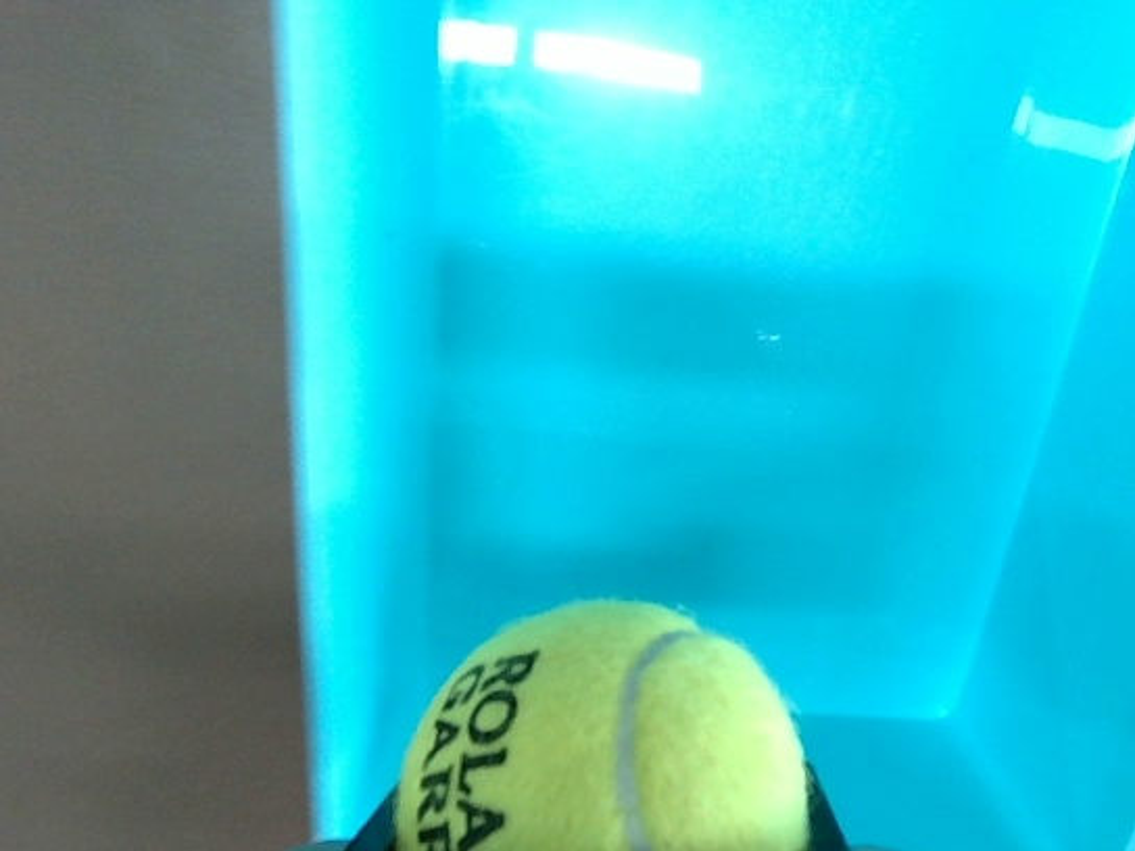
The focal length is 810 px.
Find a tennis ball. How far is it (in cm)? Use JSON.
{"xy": [599, 822], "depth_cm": 10.5}
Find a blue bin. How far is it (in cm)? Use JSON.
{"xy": [887, 338], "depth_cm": 27.8}
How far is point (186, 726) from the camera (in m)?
0.31
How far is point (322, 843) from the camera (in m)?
0.12
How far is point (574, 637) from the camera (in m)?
0.13
